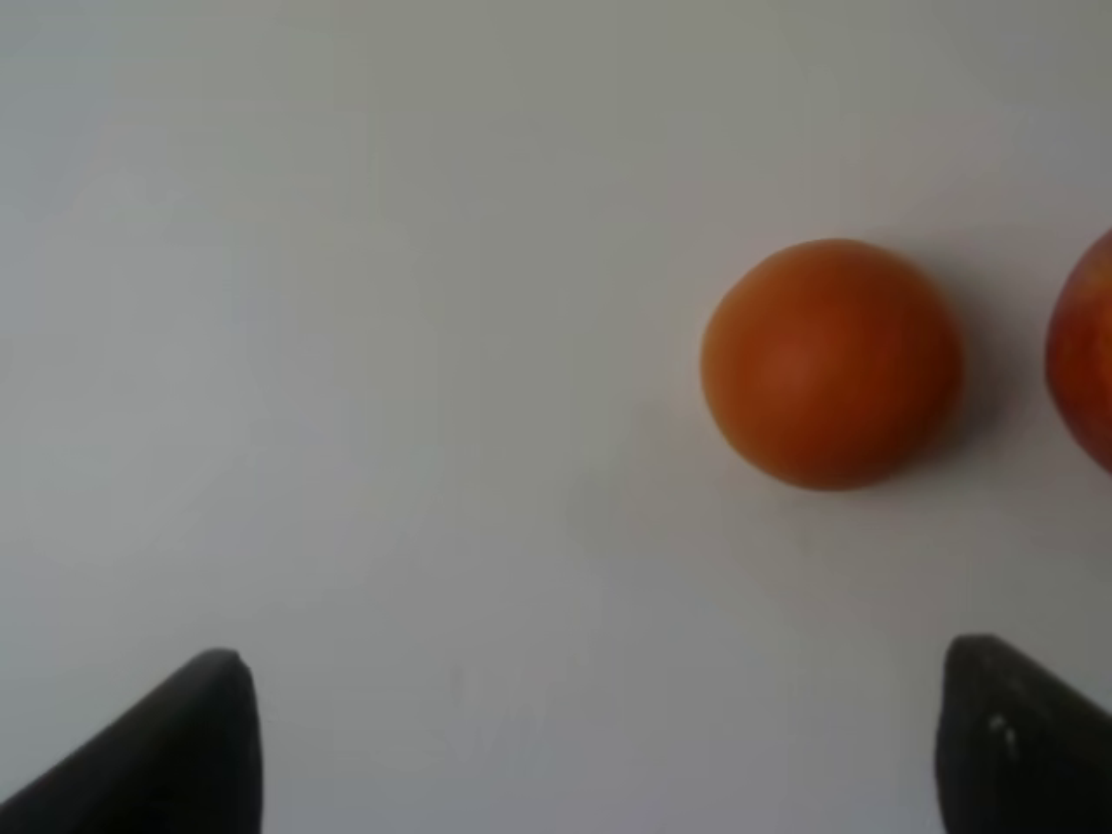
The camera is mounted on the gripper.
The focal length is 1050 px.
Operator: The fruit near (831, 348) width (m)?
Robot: 0.065 m
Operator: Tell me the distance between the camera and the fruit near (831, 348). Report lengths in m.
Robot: 0.261 m
